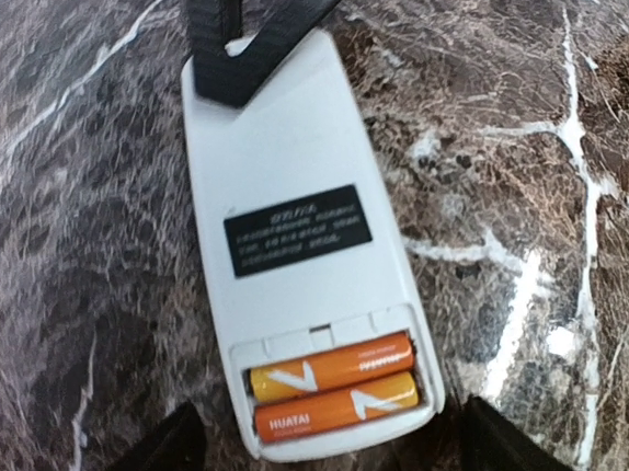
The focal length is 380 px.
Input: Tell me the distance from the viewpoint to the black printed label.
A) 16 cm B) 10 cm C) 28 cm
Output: B) 10 cm
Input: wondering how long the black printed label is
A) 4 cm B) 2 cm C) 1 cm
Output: A) 4 cm
